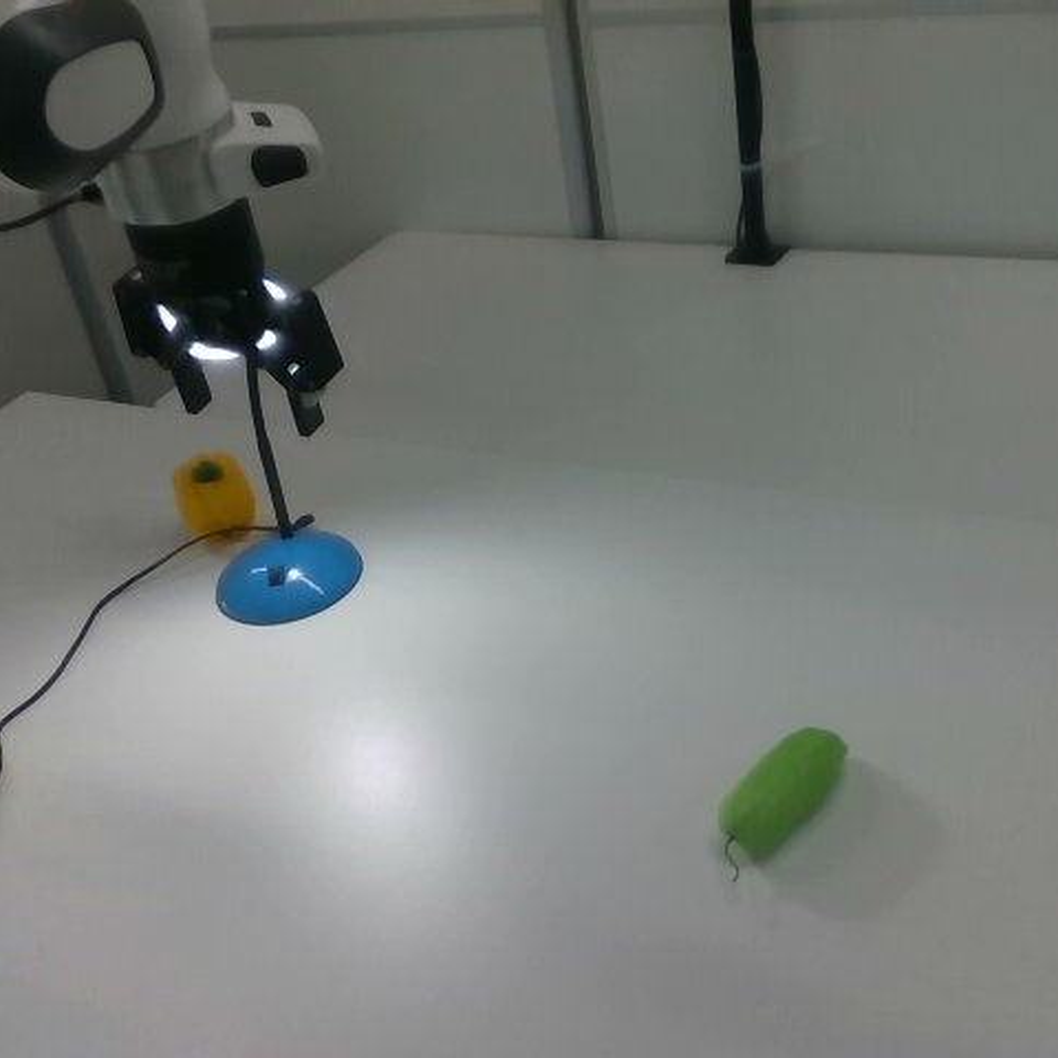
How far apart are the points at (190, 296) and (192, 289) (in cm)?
0.5
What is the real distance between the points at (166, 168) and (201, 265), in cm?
6.6
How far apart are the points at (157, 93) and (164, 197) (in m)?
0.067
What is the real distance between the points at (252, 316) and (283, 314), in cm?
2.7
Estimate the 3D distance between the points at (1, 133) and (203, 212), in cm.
14.5
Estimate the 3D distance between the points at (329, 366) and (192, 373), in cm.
11.8
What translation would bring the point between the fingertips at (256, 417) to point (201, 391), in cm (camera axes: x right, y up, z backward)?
-4.0, 1.9, -0.9
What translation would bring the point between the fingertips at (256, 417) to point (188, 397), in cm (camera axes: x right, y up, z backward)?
-4.6, 1.3, 0.2
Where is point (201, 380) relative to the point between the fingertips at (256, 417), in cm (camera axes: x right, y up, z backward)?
-4.0, 2.6, -0.7
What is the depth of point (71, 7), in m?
0.661
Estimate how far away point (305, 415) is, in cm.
88.4
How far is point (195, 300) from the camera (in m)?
0.813
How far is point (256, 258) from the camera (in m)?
0.829
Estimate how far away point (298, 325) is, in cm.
82.6
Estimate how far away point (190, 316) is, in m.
0.850
